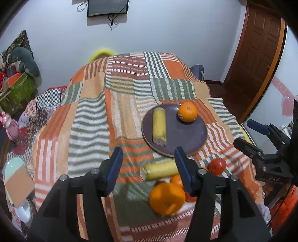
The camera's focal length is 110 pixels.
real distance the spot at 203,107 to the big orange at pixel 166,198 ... 0.367m
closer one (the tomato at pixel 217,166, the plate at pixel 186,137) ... the tomato
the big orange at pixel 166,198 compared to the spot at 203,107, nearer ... the big orange at pixel 166,198
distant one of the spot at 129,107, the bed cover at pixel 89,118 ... the spot at 129,107
